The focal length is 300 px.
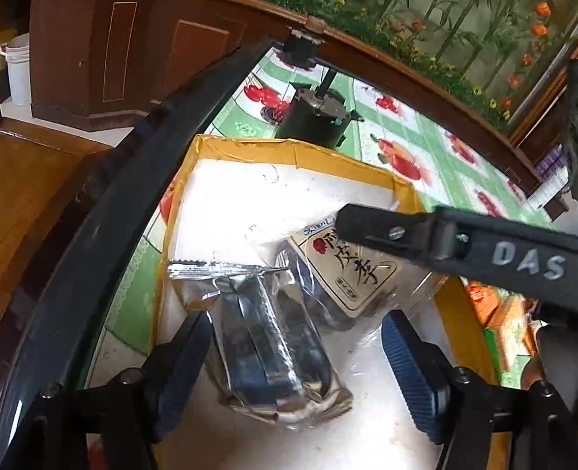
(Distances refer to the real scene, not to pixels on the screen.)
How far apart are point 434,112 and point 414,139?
2.971ft

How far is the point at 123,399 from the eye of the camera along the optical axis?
0.202ft

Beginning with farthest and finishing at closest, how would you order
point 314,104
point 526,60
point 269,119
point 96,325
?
point 526,60 > point 269,119 > point 314,104 > point 96,325

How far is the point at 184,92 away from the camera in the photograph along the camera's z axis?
28.8 centimetres

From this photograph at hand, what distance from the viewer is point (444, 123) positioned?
3.872ft

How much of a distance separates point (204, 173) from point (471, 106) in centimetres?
141.1

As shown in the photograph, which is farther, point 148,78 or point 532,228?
point 148,78

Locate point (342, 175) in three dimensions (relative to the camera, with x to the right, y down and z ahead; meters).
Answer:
(0.042, -0.046, 0.232)

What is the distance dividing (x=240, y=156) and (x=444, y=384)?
187mm

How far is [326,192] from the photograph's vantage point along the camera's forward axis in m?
0.24

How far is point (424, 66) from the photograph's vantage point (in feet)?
3.45

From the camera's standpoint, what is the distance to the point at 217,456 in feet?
0.36

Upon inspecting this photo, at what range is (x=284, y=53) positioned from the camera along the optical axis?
0.45m

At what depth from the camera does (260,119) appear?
296 millimetres

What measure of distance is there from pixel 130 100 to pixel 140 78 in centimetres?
12.9

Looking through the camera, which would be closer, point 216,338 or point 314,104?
point 216,338

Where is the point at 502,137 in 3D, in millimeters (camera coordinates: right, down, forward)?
(1067, -491, 1179)

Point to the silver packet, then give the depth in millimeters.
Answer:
(272, 346), 133 millimeters
